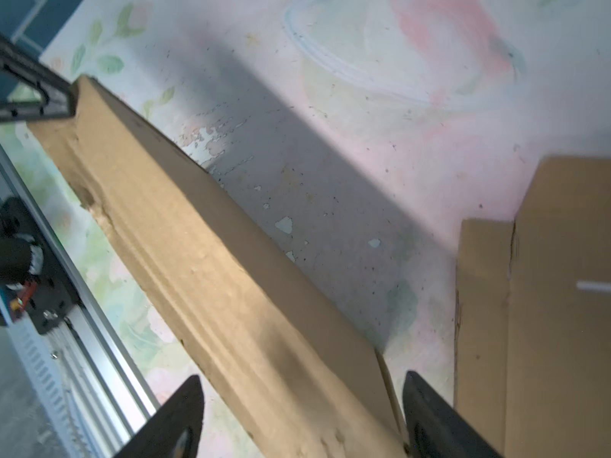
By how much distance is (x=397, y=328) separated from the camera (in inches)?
10.24

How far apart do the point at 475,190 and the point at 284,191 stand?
0.649 ft

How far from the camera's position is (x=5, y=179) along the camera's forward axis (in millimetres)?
393

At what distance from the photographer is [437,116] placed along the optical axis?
0.928ft

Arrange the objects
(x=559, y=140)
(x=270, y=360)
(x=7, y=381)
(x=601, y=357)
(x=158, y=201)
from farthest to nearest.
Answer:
1. (x=7, y=381)
2. (x=559, y=140)
3. (x=601, y=357)
4. (x=158, y=201)
5. (x=270, y=360)

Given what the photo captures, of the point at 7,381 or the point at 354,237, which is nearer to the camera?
the point at 354,237

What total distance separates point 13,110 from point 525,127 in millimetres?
409

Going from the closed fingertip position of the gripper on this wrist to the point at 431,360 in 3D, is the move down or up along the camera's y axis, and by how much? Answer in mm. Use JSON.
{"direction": "down", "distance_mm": 66}

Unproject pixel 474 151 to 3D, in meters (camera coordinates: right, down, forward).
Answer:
(0.170, -0.073, 0.271)

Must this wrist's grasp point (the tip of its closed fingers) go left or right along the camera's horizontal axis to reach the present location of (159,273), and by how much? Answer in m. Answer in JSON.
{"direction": "left", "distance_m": 0.075}

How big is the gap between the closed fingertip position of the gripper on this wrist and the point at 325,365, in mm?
25

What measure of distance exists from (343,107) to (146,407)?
1.337ft

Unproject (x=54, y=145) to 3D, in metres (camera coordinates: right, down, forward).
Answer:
(-0.163, -0.050, 0.164)

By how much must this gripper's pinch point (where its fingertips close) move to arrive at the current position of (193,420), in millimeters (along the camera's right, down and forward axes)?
(-33, 4, -11)

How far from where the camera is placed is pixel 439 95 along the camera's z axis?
28.5 centimetres

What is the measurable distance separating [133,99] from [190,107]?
0.315ft

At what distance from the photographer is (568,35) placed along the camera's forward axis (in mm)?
270

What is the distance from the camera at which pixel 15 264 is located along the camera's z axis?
322 mm

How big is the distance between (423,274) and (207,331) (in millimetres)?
216

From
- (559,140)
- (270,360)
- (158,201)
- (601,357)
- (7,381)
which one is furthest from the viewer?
(7,381)

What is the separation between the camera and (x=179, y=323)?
12.9 cm

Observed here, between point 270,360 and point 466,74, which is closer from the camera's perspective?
point 270,360

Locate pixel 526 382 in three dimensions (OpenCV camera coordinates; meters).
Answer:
(0.198, 0.129, 0.233)

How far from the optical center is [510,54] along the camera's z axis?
0.278 metres

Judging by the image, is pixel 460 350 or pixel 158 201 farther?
pixel 460 350

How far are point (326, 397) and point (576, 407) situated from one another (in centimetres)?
26.3

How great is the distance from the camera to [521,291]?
244 millimetres
